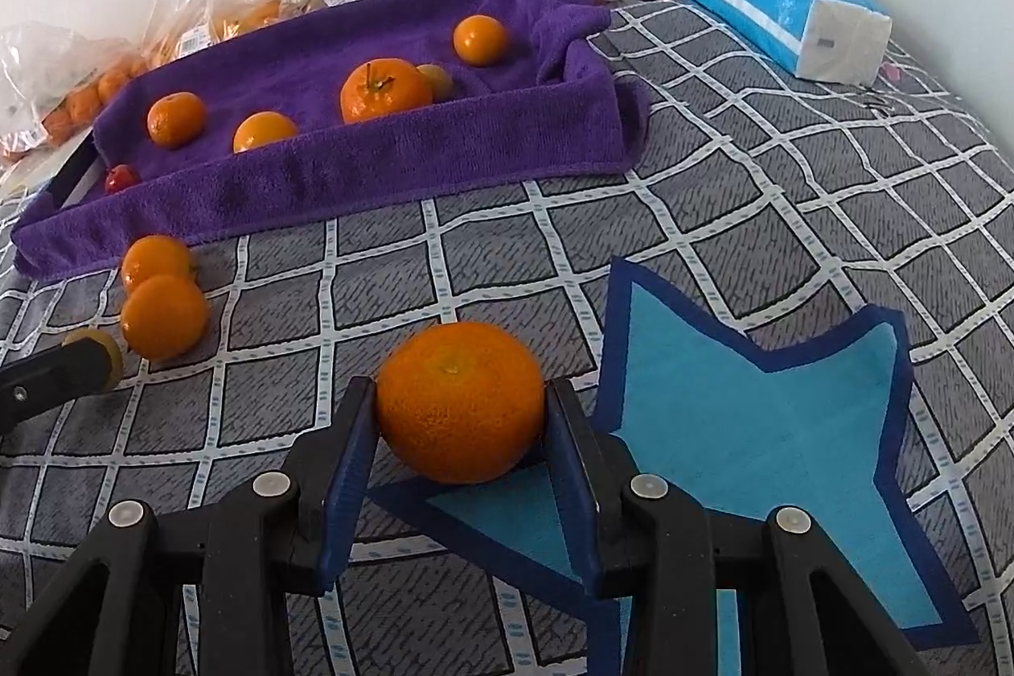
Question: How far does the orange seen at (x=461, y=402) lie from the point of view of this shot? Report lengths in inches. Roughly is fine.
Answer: 4 inches

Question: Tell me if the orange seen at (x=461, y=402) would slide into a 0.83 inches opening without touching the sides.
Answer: no

